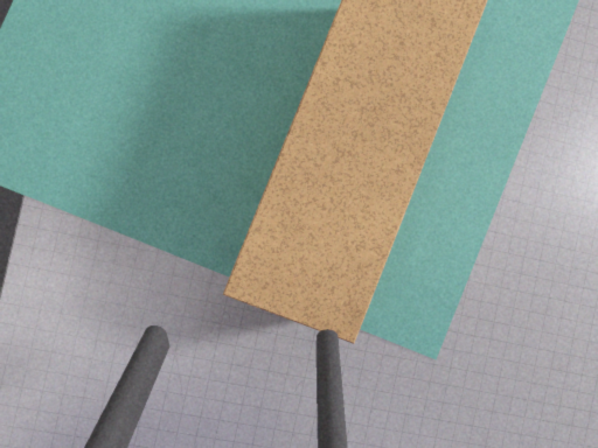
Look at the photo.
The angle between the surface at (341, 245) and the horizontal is 0°.
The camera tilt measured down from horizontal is 84°.
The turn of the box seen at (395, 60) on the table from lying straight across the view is 68°.
